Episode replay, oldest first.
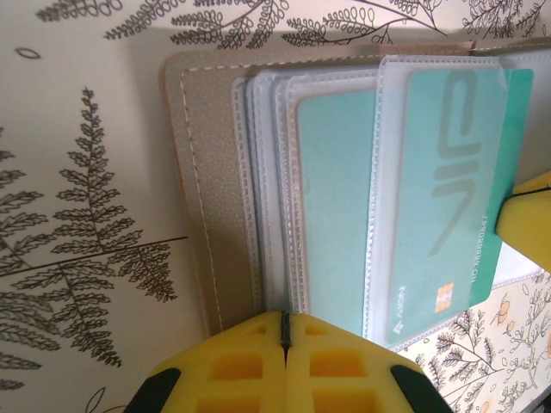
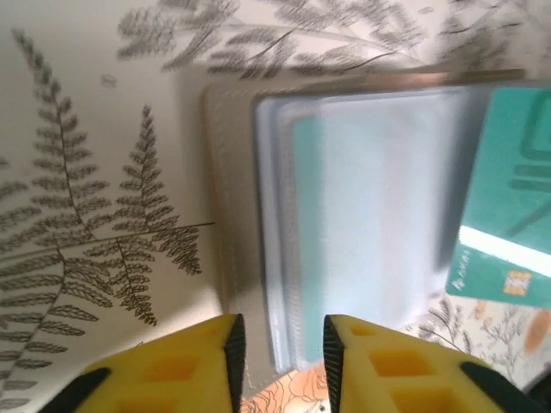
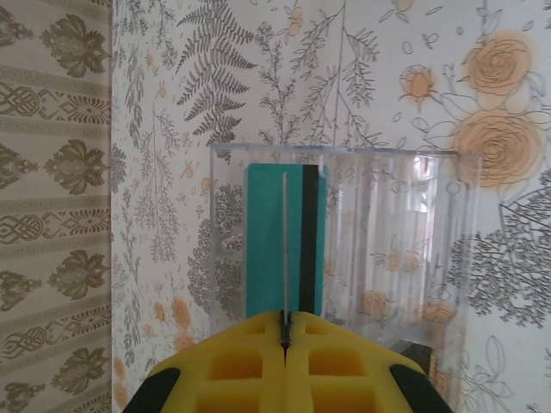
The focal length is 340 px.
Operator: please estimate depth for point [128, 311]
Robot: roughly 414 millimetres
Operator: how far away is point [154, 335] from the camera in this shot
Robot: roughly 383 millimetres
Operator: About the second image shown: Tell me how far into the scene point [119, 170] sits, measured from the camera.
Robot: roughly 85 millimetres
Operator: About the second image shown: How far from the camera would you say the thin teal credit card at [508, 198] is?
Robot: roughly 123 millimetres
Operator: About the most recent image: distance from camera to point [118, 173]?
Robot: roughly 400 millimetres
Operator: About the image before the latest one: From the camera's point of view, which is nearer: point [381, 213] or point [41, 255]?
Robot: point [41, 255]
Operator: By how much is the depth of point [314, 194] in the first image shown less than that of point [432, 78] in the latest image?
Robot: 107 millimetres
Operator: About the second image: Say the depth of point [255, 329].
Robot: roughly 114 millimetres
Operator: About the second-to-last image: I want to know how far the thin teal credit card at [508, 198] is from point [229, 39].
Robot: roughly 112 millimetres
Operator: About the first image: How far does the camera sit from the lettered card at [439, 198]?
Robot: roughly 101 millimetres
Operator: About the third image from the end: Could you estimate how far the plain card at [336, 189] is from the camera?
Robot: roughly 83 millimetres
